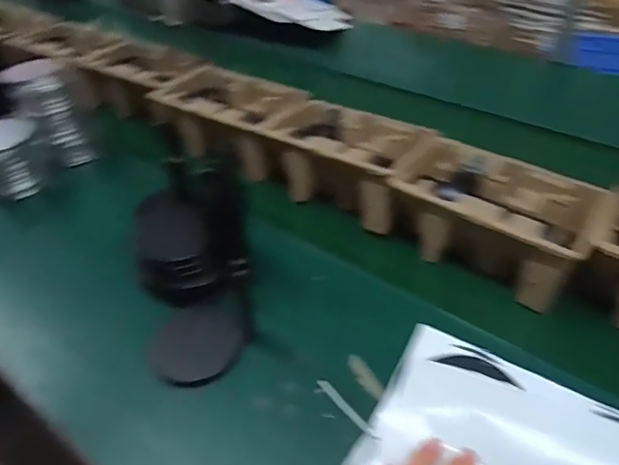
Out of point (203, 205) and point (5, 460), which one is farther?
point (5, 460)

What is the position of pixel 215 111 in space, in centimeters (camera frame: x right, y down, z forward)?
(-14.5, -18.6, 73.0)

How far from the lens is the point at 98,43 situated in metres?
1.023

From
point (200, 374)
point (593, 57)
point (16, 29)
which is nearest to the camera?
point (200, 374)

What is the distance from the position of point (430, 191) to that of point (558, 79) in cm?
130.6

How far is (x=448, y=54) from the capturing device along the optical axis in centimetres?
177.5

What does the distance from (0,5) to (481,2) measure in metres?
1.667

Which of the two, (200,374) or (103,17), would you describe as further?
(103,17)

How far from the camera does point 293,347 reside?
1.691 feet

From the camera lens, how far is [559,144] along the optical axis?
5.452ft

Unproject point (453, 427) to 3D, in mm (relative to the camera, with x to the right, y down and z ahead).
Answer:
(107, 144, 359)

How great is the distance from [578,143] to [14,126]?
1.643 meters

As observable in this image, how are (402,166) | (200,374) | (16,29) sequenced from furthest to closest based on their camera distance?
(16,29) > (402,166) > (200,374)

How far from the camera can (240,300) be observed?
540mm

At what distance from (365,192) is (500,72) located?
1363 millimetres

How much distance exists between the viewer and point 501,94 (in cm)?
173.9

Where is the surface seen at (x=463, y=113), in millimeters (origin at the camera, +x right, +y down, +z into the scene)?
(603, -467, 1852)

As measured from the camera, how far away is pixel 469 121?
184.9 centimetres

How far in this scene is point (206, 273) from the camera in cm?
55.4

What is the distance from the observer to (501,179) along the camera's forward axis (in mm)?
603

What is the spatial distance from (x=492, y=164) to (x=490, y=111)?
51.67 inches

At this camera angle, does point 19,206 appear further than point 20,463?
No
